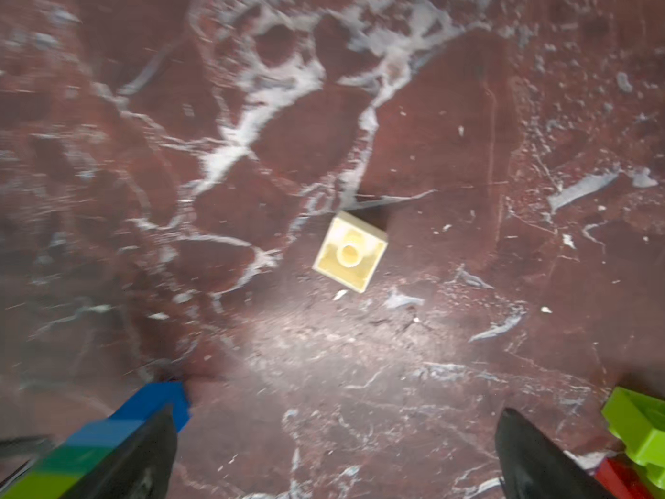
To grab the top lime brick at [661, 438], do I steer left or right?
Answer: Pretty sure it's right.
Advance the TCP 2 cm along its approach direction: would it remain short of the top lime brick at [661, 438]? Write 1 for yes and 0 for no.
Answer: 1
